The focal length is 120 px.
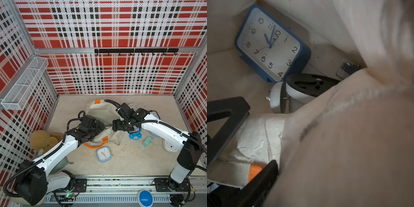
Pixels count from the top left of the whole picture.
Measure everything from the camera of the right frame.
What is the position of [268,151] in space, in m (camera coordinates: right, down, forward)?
(-0.041, 0.046, 0.125)

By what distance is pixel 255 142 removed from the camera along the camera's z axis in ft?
0.431

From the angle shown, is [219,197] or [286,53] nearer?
[286,53]

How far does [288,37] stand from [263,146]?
199 mm

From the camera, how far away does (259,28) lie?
26.3 cm

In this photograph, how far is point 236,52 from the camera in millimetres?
277

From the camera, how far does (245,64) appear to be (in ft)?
0.935

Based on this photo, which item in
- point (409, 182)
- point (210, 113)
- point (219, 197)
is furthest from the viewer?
point (219, 197)

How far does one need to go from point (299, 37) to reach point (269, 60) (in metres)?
0.082

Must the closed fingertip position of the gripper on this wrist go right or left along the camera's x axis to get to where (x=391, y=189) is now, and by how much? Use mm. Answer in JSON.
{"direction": "right", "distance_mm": 22}

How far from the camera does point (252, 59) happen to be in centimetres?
27.7

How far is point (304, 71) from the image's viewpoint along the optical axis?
0.866 ft

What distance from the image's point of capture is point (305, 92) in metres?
0.150

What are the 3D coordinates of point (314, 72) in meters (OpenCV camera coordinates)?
(0.011, -0.064, 0.256)

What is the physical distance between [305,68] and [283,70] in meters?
0.047

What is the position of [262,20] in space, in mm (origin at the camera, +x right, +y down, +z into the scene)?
(-98, -163, 257)

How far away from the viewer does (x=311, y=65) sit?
257mm

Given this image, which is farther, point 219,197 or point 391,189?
point 219,197

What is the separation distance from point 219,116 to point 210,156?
3.2 cm

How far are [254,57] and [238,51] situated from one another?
35mm

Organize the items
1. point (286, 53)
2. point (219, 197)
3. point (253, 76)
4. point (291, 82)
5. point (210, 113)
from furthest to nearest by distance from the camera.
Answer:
point (219, 197) > point (253, 76) > point (286, 53) > point (291, 82) > point (210, 113)

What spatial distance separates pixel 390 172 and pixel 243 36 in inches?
13.14

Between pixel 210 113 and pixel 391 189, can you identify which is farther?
pixel 210 113

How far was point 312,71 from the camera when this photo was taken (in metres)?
0.257

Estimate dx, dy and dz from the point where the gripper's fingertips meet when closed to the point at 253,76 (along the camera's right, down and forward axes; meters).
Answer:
(-0.144, -0.107, 0.196)

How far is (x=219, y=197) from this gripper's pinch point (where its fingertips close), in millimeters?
402

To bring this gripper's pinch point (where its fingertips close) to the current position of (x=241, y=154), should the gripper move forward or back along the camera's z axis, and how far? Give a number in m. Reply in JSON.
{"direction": "forward", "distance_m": 0.040}
